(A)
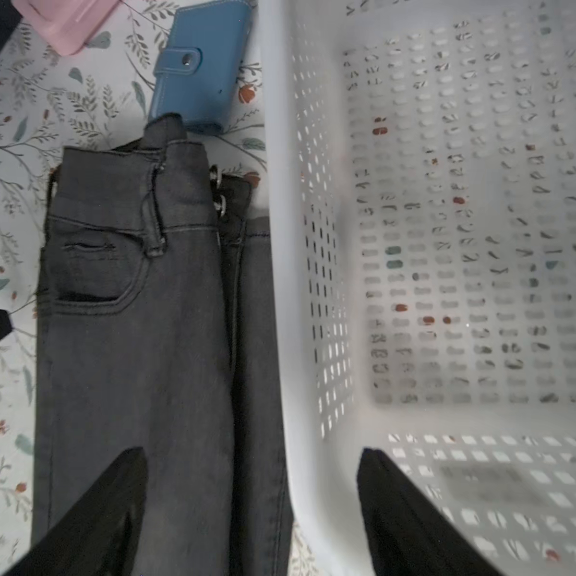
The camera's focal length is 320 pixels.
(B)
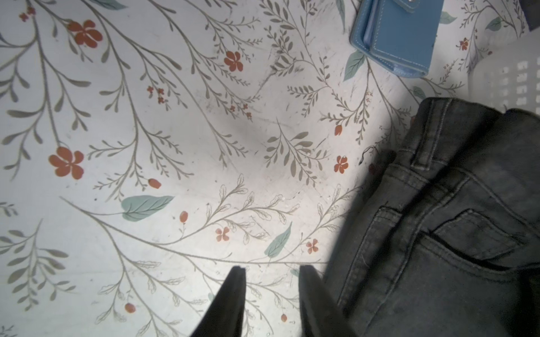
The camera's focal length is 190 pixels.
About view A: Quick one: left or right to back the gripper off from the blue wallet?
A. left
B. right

B

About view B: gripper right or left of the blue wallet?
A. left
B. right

A

